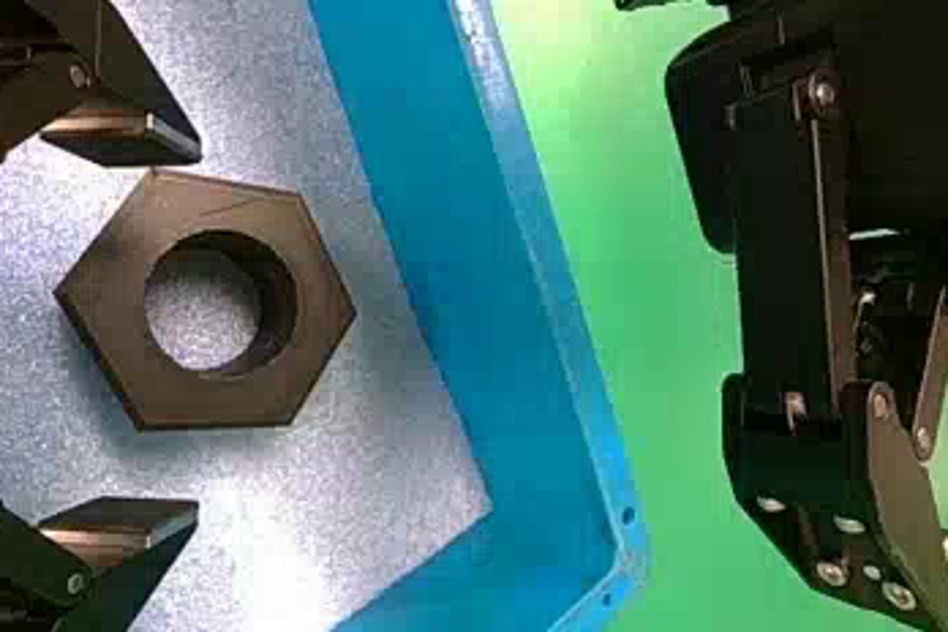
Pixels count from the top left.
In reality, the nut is 85 mm wide.
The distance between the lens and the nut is 220 mm.
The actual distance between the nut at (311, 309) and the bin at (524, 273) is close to 83 mm.
